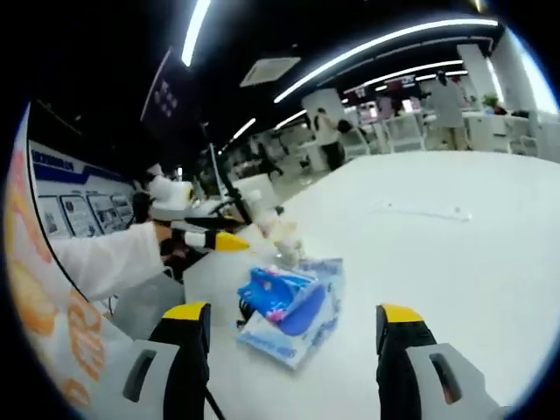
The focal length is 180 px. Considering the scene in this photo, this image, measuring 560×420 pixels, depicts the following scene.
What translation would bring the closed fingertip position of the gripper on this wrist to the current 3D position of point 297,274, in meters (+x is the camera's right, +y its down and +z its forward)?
(0.004, 0.056, 0.224)

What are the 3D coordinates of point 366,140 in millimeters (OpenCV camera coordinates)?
(1195, -1198, 2514)

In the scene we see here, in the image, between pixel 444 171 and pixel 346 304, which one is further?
pixel 444 171

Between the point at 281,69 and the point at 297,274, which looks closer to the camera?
the point at 297,274

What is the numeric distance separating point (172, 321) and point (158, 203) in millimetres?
256

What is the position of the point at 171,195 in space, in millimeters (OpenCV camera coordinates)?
(-197, -37, 266)

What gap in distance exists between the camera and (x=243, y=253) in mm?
580

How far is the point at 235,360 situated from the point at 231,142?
196.57 inches

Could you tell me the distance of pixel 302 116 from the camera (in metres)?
4.11

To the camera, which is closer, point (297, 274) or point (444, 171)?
point (297, 274)

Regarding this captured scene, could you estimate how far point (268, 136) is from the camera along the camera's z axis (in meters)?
4.41

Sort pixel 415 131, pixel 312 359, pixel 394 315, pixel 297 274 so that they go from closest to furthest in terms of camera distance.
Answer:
pixel 394 315 → pixel 312 359 → pixel 297 274 → pixel 415 131

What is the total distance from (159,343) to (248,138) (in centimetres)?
495.9

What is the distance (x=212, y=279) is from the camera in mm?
504

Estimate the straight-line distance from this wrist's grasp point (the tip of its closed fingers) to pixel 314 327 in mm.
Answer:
155

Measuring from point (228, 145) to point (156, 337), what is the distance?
5.09 meters

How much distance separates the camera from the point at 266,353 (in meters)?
0.23

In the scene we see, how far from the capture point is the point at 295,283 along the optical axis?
0.955ft

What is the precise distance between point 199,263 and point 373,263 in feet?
2.00

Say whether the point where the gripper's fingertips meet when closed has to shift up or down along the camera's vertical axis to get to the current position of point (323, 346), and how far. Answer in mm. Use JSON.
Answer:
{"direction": "down", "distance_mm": 129}

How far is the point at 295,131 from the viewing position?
425.9 centimetres

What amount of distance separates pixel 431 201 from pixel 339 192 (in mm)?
371

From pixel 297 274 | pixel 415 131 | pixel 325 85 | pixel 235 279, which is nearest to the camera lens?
pixel 297 274

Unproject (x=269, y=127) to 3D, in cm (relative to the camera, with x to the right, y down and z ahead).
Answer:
(-48.8, -230.8, 430.9)

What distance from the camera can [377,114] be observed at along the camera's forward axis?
2.78 metres

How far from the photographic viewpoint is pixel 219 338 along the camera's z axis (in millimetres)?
289

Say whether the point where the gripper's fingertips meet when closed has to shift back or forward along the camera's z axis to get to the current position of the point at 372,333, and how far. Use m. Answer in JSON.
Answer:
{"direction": "forward", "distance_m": 0.071}
